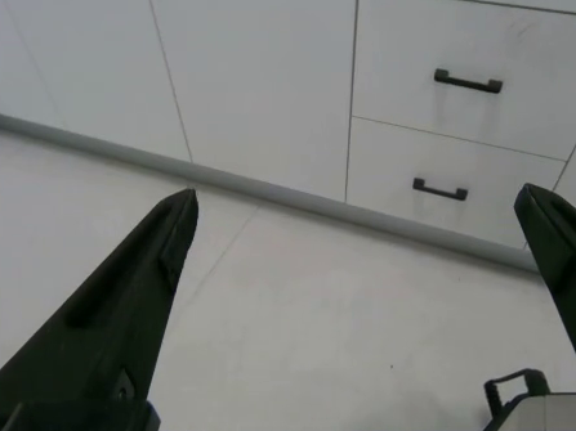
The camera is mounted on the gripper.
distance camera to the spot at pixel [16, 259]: 0.985 m.
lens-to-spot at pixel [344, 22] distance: 0.670 m.
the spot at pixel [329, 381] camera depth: 0.734 m.
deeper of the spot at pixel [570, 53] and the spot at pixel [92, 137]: The spot at pixel [92, 137].
